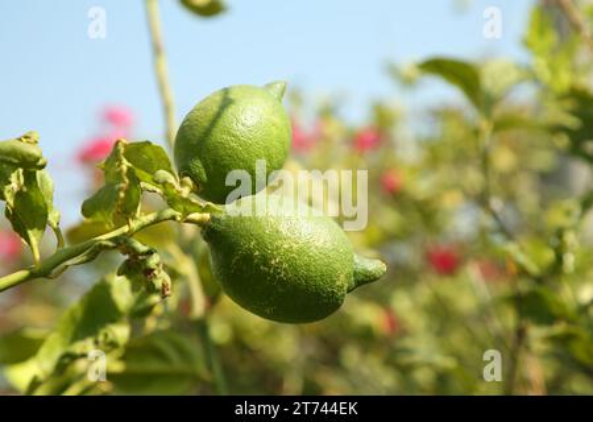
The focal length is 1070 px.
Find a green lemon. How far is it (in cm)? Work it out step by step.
Location: (285, 261)
Edges: (204, 238), (378, 277)
Apparent size = sqrt((378 - 204)**2 + (277 - 238)**2) = 178 px
True size ~ 7.8 cm
Depth = focal length * true size / apparent size = 1070 * 7.8 / 178 = 46.9 cm
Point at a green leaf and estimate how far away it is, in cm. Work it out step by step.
Location: (81, 331)
Edges: (15, 385), (131, 290)
Apparent size = sqrt((131 - 15)**2 + (385 - 290)**2) = 150 px
True size ~ 8.1 cm
Depth = focal length * true size / apparent size = 1070 * 8.1 / 150 = 57.8 cm
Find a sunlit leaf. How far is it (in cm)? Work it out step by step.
Location: (160, 365)
Edges: (108, 375), (202, 358)
Apparent size = sqrt((202 - 108)**2 + (375 - 358)**2) = 96 px
True size ~ 5.6 cm
Depth = focal length * true size / apparent size = 1070 * 5.6 / 96 = 62.4 cm
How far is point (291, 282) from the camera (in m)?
0.463
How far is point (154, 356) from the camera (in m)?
0.626
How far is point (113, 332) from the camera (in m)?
0.574
